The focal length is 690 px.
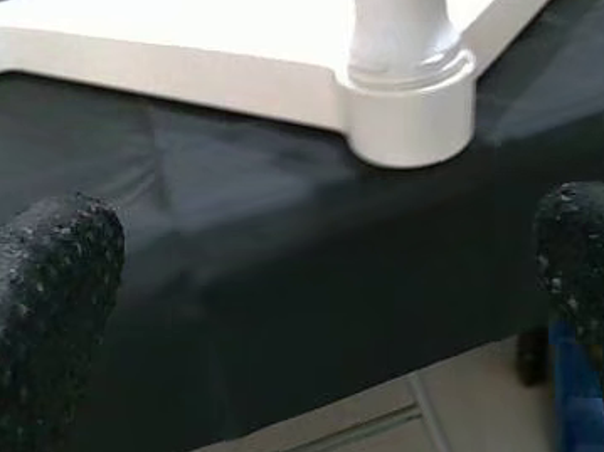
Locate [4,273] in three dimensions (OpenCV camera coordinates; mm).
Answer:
(-32, 5, 73)

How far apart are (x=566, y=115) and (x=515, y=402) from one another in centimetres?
75.4

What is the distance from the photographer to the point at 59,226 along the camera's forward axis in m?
0.084

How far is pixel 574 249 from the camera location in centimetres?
9.4

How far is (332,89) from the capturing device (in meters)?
0.272

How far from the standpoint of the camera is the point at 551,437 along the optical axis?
35.70 inches

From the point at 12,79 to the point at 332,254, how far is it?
0.291 meters

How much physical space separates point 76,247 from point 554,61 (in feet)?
0.875

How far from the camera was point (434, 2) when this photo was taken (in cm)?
22.7

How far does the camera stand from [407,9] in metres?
0.224

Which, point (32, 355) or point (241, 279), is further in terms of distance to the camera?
point (241, 279)

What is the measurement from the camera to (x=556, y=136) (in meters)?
0.257

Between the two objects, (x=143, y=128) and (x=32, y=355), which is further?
(x=143, y=128)

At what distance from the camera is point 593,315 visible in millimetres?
88

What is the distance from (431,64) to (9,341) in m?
0.197

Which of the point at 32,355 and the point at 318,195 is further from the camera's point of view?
the point at 318,195

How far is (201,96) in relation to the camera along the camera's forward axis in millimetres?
324

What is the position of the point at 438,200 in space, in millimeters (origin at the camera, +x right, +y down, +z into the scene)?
(48, -9, 247)

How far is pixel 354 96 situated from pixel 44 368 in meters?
0.196

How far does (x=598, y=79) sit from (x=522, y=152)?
0.194 ft

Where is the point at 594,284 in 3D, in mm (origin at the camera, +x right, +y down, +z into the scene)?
(37, 7, 88)
